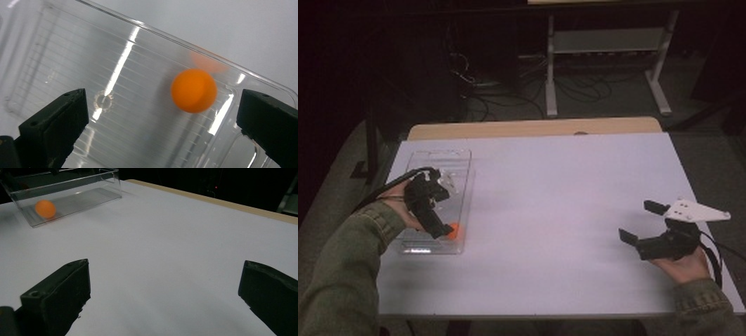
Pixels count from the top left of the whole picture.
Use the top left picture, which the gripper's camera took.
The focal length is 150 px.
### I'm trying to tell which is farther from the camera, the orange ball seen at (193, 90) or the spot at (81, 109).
That's the orange ball seen at (193, 90).

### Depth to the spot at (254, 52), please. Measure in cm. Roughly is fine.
About 16 centimetres.

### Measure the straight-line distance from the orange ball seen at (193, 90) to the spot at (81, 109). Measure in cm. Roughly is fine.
About 8 centimetres, straight-line.

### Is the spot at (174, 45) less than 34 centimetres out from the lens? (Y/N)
Y.

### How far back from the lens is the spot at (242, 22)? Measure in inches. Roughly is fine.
Estimated at 6 inches.

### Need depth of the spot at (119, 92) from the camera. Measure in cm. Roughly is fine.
Close to 18 centimetres.

